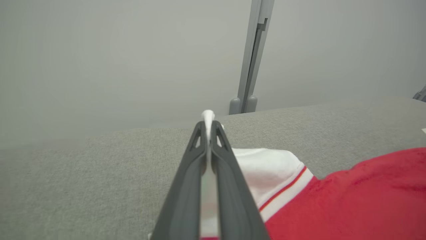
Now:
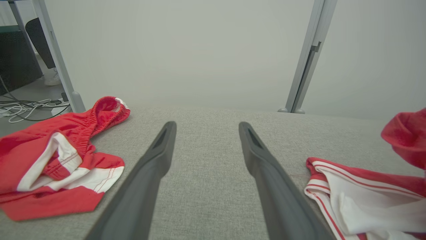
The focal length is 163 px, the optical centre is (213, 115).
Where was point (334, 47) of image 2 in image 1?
[280, 23]
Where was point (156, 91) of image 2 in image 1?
[65, 104]
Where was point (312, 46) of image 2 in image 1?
[258, 24]
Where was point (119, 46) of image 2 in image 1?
out of view
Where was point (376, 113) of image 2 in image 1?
[320, 87]
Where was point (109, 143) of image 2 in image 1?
out of view
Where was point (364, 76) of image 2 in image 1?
[310, 52]
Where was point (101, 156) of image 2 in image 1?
out of view
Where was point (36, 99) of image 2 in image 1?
out of view
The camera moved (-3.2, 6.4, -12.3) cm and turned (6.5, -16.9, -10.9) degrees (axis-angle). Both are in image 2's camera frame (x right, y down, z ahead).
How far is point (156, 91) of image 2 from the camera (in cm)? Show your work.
In image 1: (65, 104)
Lens distortion: too large to triangulate
Estimated depth ~ 70.3 cm
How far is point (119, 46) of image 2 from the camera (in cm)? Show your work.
In image 1: out of view, so can't triangulate
Estimated depth ~ 62.2 cm
